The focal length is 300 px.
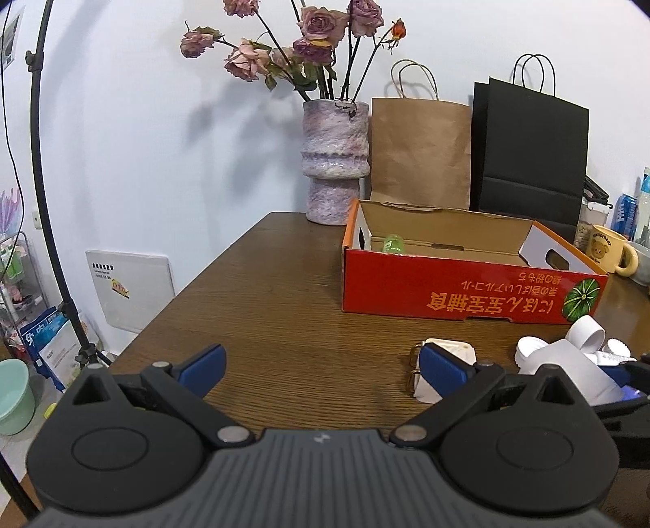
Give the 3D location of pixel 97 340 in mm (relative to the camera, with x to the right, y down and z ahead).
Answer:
(-1008, 310, 1050)

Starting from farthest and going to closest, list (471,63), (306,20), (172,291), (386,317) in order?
(172,291)
(471,63)
(306,20)
(386,317)

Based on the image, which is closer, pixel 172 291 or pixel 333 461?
pixel 333 461

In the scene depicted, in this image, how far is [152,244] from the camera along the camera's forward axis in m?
0.811

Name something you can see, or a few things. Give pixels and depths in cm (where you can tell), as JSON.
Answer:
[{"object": "adapter", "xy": [451, 351]}, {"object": "black paper bag", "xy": [532, 150], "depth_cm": 45.0}, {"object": "brown paper bag", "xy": [423, 154], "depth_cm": 53.8}, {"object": "purple vase", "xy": [335, 163], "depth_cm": 51.7}]

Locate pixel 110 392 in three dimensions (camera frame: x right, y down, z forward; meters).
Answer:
(-0.061, 0.035, 0.066)

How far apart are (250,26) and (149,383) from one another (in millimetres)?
751

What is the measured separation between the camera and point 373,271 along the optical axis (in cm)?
28.2

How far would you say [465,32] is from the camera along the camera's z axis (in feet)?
1.488

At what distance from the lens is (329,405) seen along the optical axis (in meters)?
0.203

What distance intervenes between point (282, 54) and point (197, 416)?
581 millimetres

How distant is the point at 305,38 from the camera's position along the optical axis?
36.1 centimetres

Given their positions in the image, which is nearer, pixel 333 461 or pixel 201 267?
pixel 333 461

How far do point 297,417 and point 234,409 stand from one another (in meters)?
0.046

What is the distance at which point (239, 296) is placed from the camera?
338 millimetres

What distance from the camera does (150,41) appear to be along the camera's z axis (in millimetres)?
542

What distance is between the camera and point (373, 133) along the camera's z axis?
1.853 feet

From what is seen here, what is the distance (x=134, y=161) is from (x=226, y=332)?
2.359 feet
